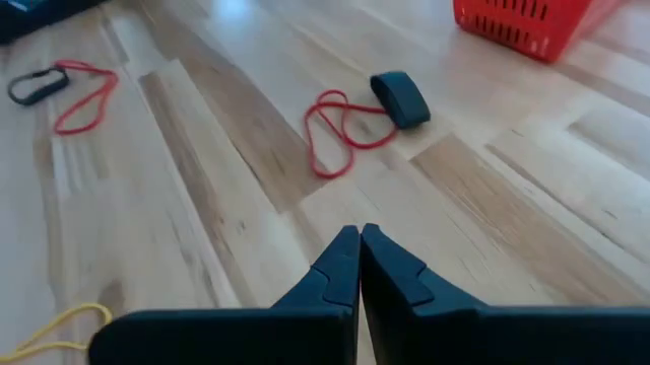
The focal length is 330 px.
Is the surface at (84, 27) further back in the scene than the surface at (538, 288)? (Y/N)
Y.
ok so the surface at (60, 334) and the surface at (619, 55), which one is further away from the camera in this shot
surface at (619, 55)
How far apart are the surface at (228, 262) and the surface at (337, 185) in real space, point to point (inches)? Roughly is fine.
3
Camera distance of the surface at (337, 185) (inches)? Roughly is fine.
8
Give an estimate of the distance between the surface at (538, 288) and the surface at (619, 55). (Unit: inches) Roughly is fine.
8
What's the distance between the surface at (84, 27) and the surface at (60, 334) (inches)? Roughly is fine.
16
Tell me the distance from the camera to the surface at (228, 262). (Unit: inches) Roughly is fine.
8
